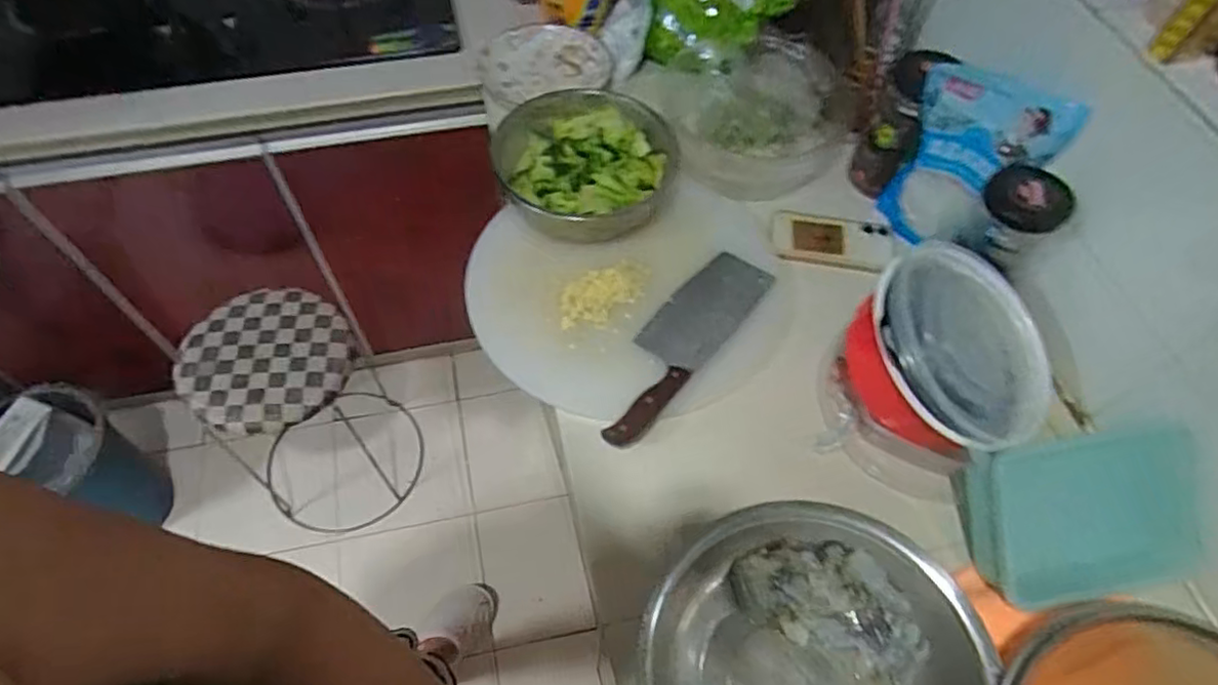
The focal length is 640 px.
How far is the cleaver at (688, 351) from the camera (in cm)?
70.2
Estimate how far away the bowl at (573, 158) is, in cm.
79.2
